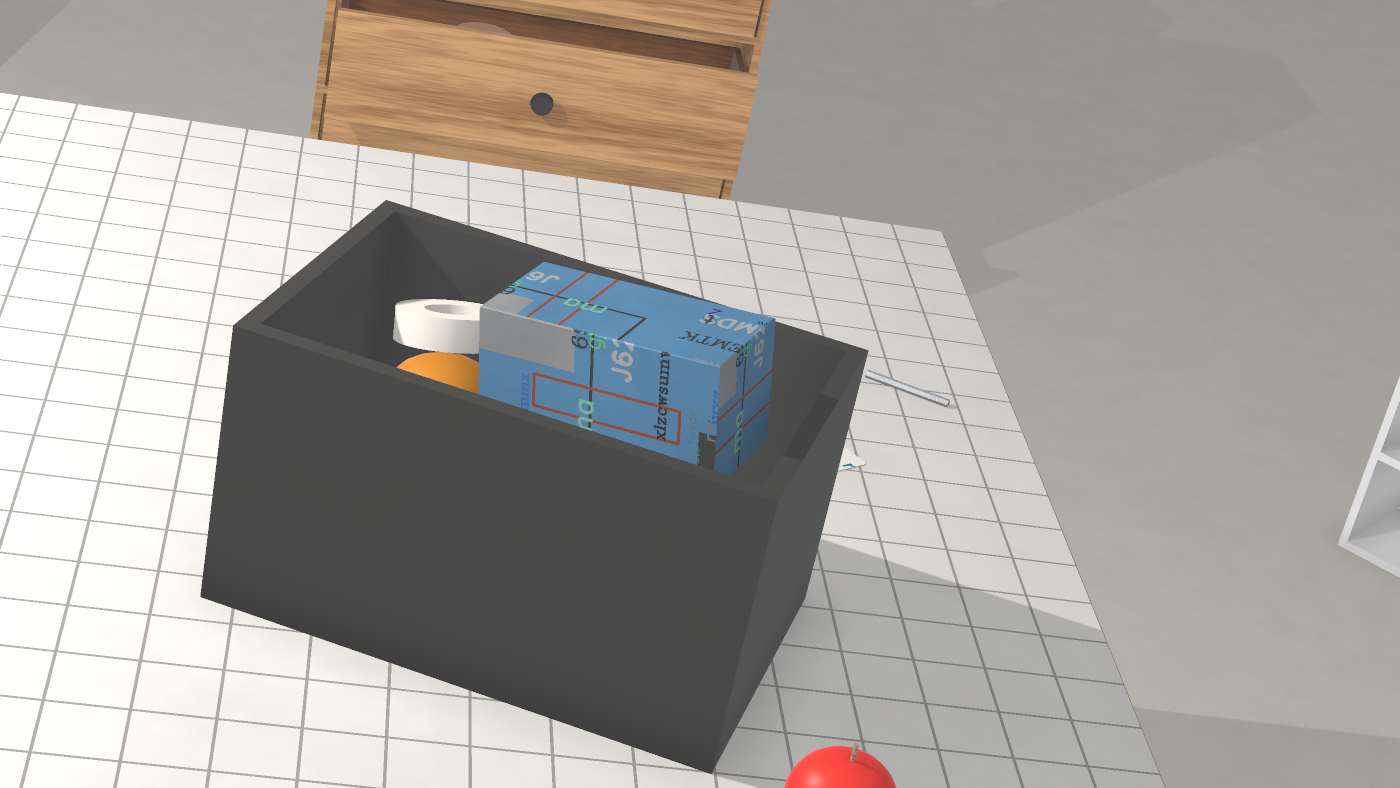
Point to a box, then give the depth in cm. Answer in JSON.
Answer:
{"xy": [631, 363], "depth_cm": 128.2}

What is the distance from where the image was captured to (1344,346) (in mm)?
3699

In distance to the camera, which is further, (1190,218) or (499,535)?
(1190,218)

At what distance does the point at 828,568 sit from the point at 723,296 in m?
0.369

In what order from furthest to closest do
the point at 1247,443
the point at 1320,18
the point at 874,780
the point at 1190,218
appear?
the point at 1320,18
the point at 1190,218
the point at 1247,443
the point at 874,780

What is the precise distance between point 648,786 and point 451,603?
0.143 metres

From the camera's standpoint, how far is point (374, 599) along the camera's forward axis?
1328 millimetres

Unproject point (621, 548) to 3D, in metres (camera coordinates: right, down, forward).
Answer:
(-0.040, 0.079, 1.269)

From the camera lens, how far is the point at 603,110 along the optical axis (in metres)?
2.929

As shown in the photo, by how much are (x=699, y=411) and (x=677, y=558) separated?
77 millimetres

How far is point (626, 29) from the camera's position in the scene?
124.31 inches

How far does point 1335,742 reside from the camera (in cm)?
272.0

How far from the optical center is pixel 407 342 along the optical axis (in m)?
1.381

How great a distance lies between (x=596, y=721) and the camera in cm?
131.7

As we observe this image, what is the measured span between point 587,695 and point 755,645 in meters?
0.094

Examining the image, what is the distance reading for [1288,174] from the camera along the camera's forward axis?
4323 millimetres

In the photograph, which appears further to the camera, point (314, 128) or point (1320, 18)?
point (1320, 18)

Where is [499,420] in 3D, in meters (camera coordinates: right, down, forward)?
(-0.102, 0.014, 1.260)
